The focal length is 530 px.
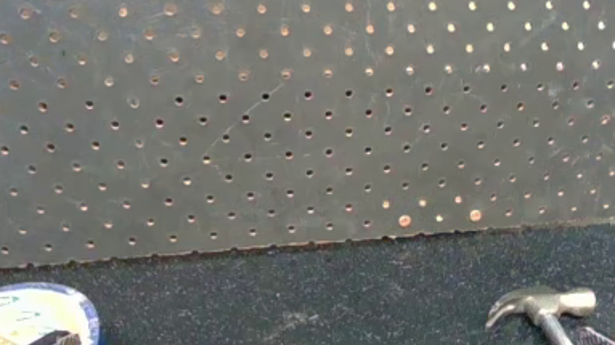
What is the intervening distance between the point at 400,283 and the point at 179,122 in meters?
0.17

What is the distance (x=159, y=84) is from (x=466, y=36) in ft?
0.61

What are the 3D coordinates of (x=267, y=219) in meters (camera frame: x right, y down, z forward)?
(-0.026, 0.031, 0.348)

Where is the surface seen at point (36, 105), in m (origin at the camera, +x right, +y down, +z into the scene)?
(-0.155, -0.039, 0.307)

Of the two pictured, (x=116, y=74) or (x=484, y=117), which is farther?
(x=484, y=117)

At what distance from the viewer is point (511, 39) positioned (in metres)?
0.32

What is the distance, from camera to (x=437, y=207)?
35.9 centimetres

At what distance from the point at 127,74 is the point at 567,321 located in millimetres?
291

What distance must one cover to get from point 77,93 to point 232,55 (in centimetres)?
9.1

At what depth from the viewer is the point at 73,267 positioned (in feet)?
1.13

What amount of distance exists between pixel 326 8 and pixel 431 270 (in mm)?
176

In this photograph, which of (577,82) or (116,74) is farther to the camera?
(577,82)

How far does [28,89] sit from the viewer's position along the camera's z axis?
11.96 inches

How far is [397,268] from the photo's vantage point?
1.118 ft

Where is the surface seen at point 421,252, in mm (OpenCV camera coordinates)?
(78, 54, 353)

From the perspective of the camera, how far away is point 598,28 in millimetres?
329

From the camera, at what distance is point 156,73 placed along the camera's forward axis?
0.31 meters

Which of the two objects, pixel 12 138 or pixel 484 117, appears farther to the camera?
pixel 484 117

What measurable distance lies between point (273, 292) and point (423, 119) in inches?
5.66

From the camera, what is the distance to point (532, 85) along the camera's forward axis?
33.6 cm

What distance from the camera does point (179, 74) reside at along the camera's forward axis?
0.31 m
